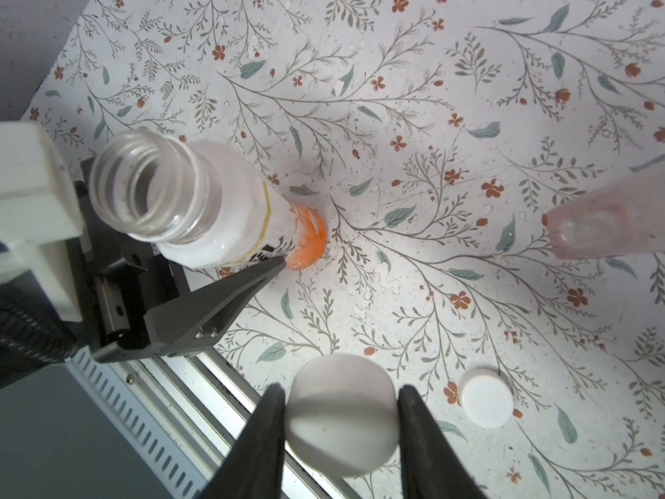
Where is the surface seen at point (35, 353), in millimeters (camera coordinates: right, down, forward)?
(-137, 45, 134)

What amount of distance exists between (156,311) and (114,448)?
11.21 inches

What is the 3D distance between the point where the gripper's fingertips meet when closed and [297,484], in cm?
23.2

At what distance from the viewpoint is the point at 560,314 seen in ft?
0.72

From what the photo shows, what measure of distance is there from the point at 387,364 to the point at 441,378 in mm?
46

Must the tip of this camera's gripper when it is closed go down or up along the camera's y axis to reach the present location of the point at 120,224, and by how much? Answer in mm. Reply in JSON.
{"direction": "up", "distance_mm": 58}

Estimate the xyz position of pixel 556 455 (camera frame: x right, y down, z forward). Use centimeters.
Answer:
(17.6, 15.1, 21.5)

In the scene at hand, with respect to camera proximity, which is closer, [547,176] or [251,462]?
[251,462]

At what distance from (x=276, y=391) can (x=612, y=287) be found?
26.9 centimetres

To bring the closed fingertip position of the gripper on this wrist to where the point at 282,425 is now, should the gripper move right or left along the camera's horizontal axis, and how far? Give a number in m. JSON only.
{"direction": "left", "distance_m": 0.018}

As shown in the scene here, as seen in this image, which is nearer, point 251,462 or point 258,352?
point 251,462

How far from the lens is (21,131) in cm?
9.8

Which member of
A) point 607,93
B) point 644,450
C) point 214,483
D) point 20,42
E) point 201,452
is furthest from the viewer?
point 20,42

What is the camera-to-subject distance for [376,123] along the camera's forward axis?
27.1 cm

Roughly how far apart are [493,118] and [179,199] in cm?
26.0

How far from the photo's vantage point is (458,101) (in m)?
0.25

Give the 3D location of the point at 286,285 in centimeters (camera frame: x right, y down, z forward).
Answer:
(-4.6, 3.3, 28.3)

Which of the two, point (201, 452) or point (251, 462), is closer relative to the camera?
point (251, 462)

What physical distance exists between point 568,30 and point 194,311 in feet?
1.18

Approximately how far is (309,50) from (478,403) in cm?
35.3

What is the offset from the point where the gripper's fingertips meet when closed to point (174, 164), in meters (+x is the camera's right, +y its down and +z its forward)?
(-0.066, -0.080, 0.015)

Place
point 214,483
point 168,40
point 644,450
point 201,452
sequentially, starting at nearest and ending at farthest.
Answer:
1. point 214,483
2. point 644,450
3. point 201,452
4. point 168,40

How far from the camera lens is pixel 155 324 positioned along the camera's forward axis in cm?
14.9

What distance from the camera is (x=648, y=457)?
0.20 m

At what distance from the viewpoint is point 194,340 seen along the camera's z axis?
0.556ft

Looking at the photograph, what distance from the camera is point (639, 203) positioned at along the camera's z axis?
0.13m

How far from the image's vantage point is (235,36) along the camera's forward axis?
32.2 cm
